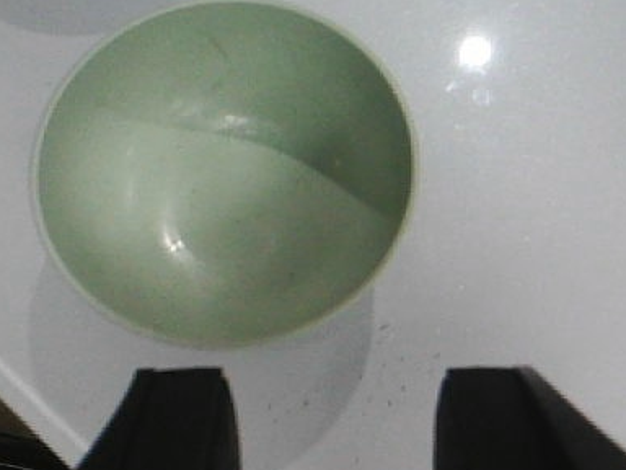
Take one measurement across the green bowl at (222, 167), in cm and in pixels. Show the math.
True size ≈ 12.9 cm
Edges: (35, 172), (411, 172)
Size in pixels = 411 - 35 = 376 px
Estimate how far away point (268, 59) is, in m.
0.307
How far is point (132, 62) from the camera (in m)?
0.298
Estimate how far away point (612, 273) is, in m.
0.327
